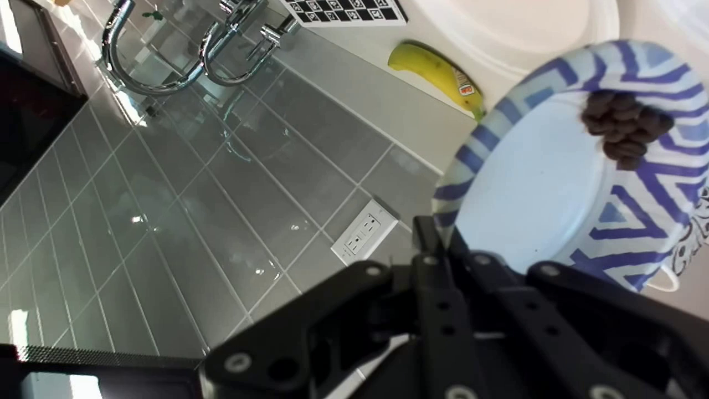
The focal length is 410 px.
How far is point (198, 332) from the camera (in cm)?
85.2
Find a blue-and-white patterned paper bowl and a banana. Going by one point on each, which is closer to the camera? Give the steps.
Blue-and-white patterned paper bowl: at (651, 205), depth ≈ 18.2 cm
Banana: at (412, 59), depth ≈ 56.3 cm
Comparison: 18.2 < 56.3
Answer: blue-and-white patterned paper bowl
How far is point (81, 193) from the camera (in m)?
1.389
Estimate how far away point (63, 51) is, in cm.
206.1
